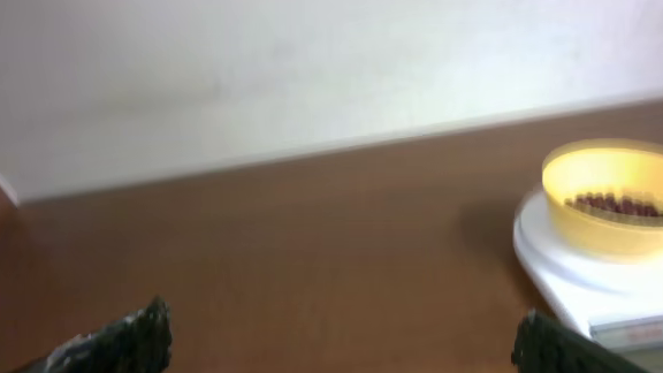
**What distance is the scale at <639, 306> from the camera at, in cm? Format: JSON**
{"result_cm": 26.7}

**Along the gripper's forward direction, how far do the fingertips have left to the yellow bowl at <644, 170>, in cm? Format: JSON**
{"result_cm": 23.5}

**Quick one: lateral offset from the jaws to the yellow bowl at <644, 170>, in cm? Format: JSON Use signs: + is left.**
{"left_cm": -26.2}

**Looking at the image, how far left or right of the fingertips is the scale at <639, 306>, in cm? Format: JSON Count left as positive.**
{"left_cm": -21.0}

